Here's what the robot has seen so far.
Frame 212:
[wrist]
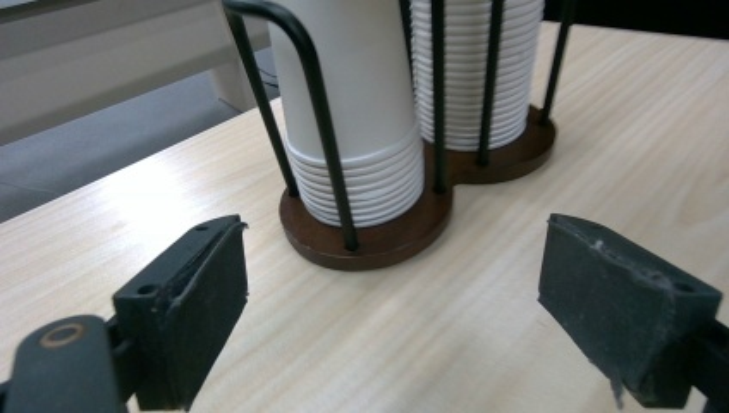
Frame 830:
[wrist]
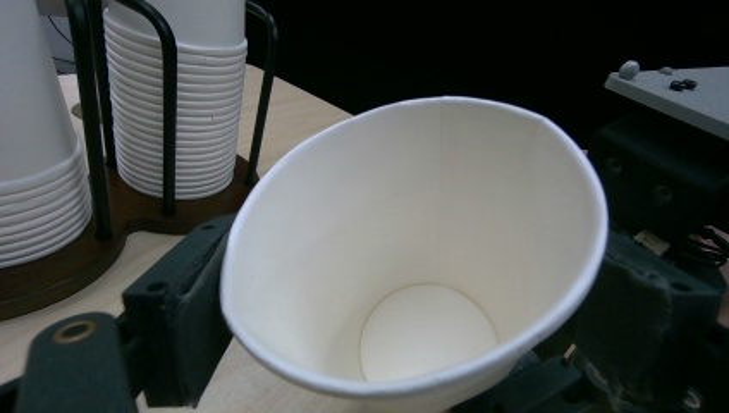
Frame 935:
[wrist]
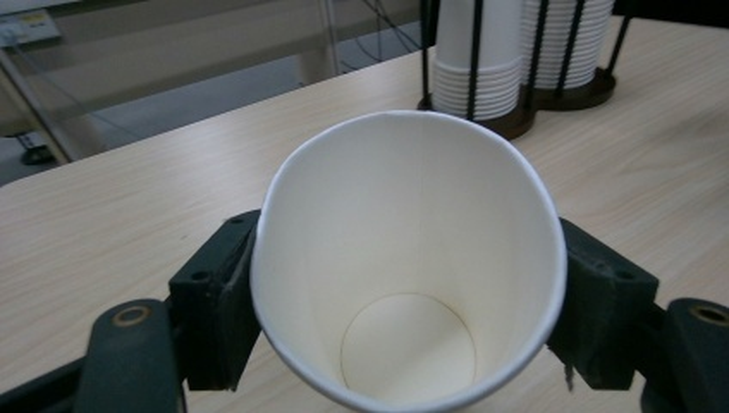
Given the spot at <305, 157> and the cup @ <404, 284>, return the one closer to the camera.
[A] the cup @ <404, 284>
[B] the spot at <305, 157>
B
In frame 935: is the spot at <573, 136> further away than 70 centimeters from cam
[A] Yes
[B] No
B
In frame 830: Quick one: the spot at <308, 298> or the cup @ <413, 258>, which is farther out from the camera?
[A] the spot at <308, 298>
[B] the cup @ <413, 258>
B
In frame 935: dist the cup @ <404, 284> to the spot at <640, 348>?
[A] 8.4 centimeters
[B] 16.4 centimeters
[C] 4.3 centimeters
A
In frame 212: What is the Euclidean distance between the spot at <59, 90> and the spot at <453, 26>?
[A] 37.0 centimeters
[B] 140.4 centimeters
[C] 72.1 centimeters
B
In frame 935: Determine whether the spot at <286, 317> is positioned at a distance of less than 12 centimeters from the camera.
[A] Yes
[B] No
A
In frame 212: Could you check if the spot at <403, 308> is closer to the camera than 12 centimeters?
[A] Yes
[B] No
B
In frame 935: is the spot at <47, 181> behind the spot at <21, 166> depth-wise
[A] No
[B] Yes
A
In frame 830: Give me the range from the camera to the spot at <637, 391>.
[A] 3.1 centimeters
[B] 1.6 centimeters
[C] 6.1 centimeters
C
